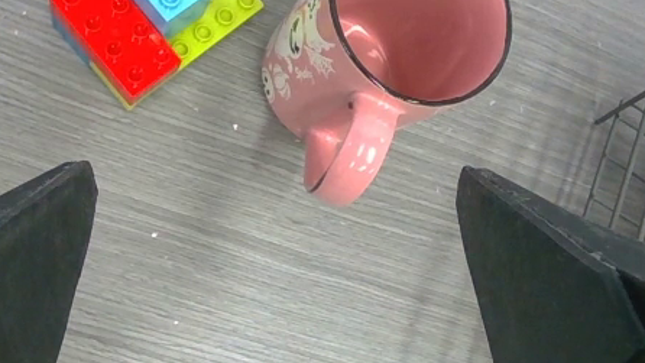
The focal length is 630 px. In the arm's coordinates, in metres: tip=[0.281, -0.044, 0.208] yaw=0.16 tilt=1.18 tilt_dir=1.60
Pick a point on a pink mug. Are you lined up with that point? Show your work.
Pink mug: pixel (402, 44)
Going straight down, the gripper lands at: (164, 241)
Offset right in the picture ≈ 0.122 m
Offset up in the picture ≈ 0.110 m
Picture right, in the arm's axes = (cos(yaw), sin(yaw)) = (cos(0.16), sin(0.16)) = (0.987, 0.159)
Picture up, in the arm's axes = (-sin(yaw), cos(yaw)) = (-0.159, 0.987)
Move = offset right × picture right + offset up × picture up = 0.122 × (0.987, 0.159) + 0.110 × (-0.159, 0.987) = (0.103, 0.128) m
New position = tip + move = (0.281, -0.044) + (0.103, 0.128) = (0.384, 0.084) m
Distance to move = √(0.103² + 0.128²) = 0.164 m
Lined up (within 0.02 m)? 0.164 ≥ 0.02, so no
